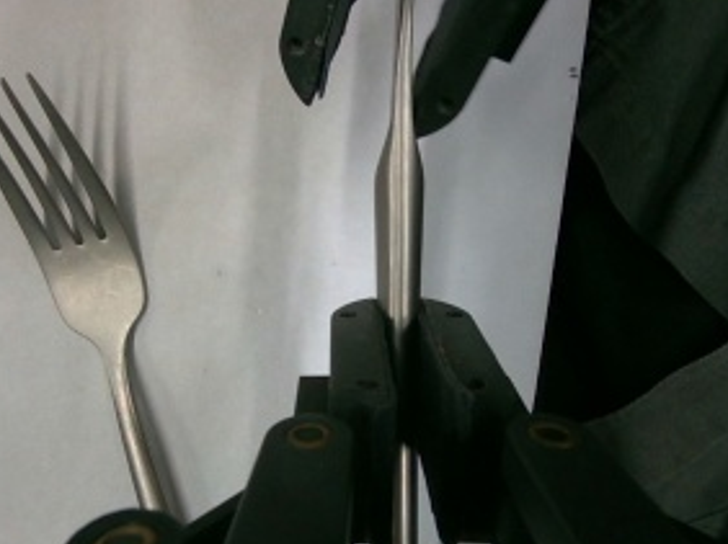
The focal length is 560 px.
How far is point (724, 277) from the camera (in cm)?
20.1
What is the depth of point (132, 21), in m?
0.14
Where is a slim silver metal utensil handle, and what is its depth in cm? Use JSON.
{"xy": [398, 184], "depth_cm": 9.6}
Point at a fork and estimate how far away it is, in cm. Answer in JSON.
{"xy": [83, 248], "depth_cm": 14.4}
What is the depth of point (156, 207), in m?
0.14
